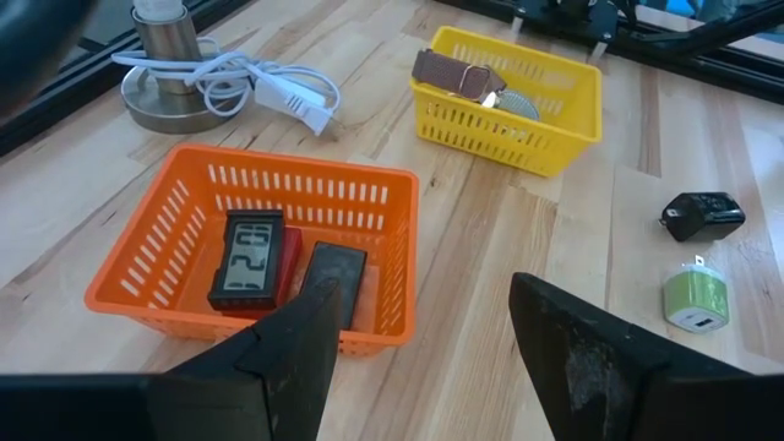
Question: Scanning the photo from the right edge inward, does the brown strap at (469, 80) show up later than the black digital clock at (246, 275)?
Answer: No.

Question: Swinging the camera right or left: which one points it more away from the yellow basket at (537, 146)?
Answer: Left.

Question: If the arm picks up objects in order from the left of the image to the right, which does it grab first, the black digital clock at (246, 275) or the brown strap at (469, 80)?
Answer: The black digital clock.

